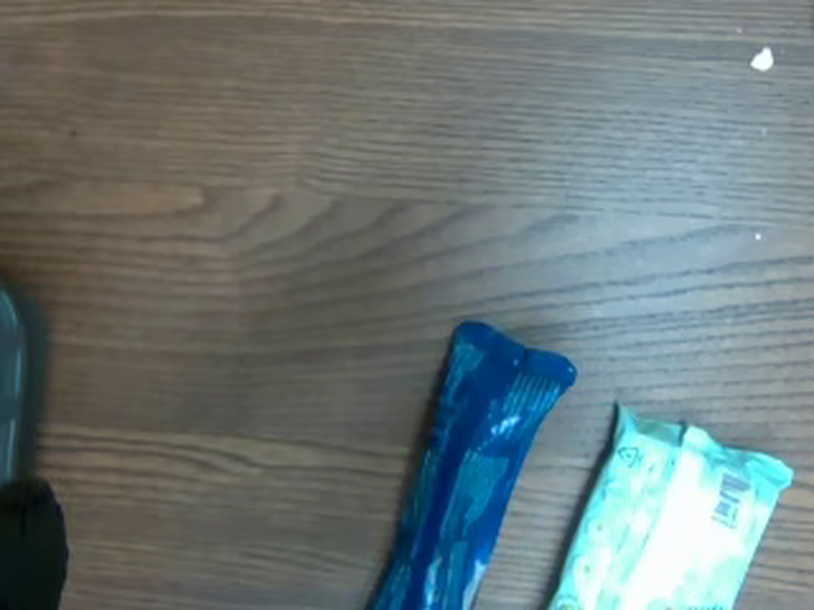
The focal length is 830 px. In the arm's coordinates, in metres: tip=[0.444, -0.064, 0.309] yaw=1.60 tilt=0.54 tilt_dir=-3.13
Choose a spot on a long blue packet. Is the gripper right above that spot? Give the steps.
Long blue packet: at (510, 382)
Spot straight below the gripper: (476, 362)
Offset right in the picture ≈ 0.016 m
Offset up in the picture ≈ -0.008 m
Picture right, in the arm's axes = (cos(yaw), sin(yaw)) = (cos(1.60), sin(1.60)) = (-0.029, 1.000)
Picture up, in the arm's axes = (-sin(yaw), cos(yaw)) = (-1.000, -0.029)
Move = offset right · picture right + offset up · picture up = 0.016 · (-0.029, 1.000) + (-0.008) · (-1.000, -0.029) = (0.008, 0.016) m
Goal = tip + move = (0.444, -0.064) + (0.008, 0.016) = (0.452, -0.048) m
Length of the move = √(0.008² + 0.016²) = 0.018 m
Lined up (within 0.02 m)? 0.018 < 0.02, so yes
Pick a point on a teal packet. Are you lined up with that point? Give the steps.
Teal packet: at (682, 499)
Spot straight below the gripper: (476, 362)
Offset right in the picture ≈ 0.094 m
Offset up in the picture ≈ -0.061 m
Picture right, in the arm's axes = (cos(yaw), sin(yaw)) = (cos(1.60), sin(1.60)) = (-0.029, 1.000)
Picture up, in the arm's axes = (-sin(yaw), cos(yaw)) = (-1.000, -0.029)
Move = offset right · picture right + offset up · picture up = 0.094 · (-0.029, 1.000) + (-0.061) · (-1.000, -0.029) = (0.058, 0.096) m
Goal = tip + move = (0.444, -0.064) + (0.058, 0.096) = (0.502, 0.032) m
Length of the move = √(0.058² + 0.096²) = 0.112 m
Lined up (within 0.02 m)? 0.112 ≥ 0.02, so no
